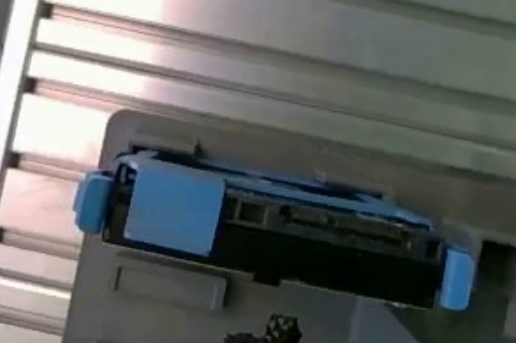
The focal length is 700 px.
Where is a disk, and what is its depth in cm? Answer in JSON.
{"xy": [268, 229], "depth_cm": 20.6}
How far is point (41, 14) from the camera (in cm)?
36.9
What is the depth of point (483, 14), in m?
0.361
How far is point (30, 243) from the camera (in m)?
0.364
